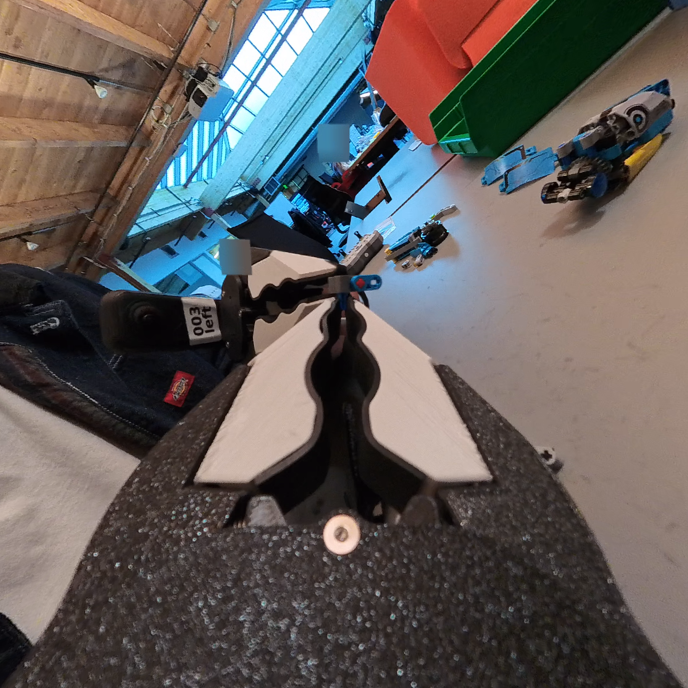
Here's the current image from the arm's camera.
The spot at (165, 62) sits 3.796 m from the camera.
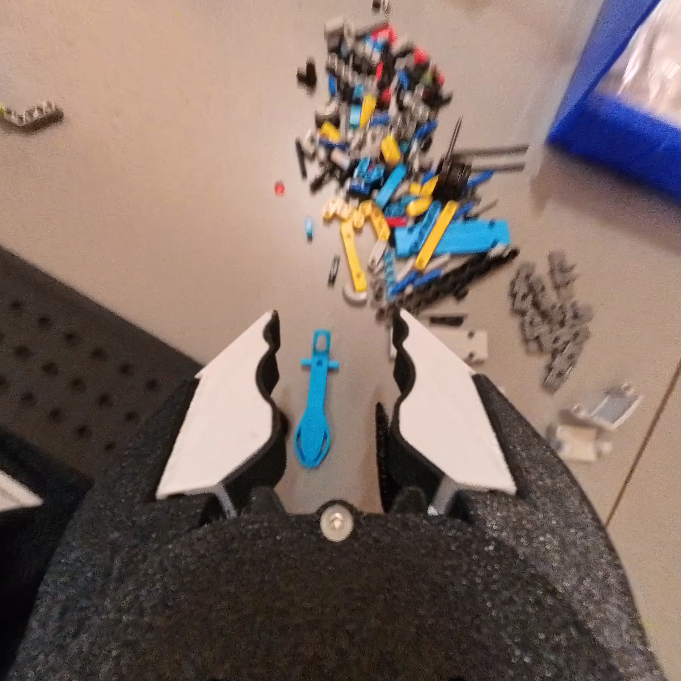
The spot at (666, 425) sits 0.218 m from the camera.
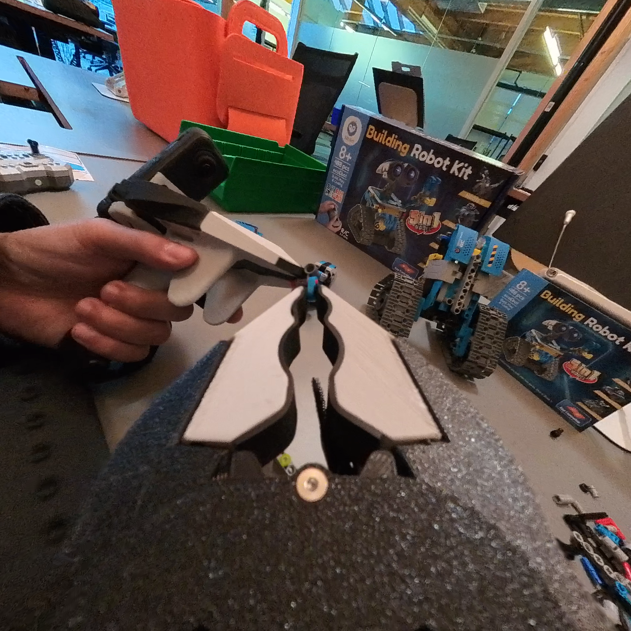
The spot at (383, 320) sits 0.312 m from the camera.
